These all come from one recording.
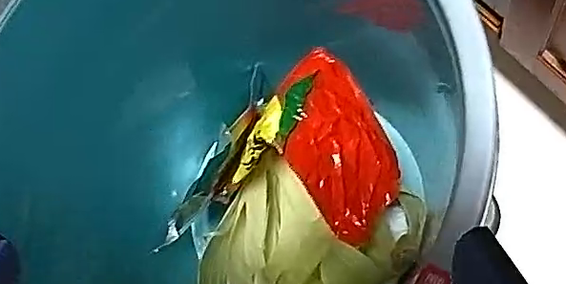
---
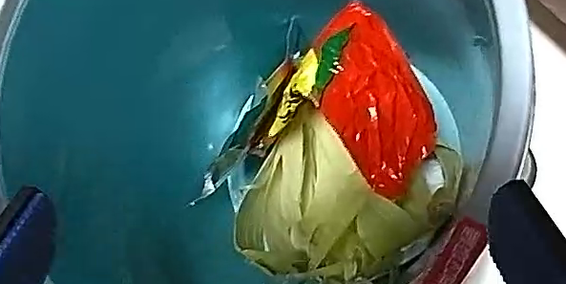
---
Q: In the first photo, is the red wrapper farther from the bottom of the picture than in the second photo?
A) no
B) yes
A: A
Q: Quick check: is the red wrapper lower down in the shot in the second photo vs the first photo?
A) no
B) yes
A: A
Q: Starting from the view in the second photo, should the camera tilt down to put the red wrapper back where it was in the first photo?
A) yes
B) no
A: B
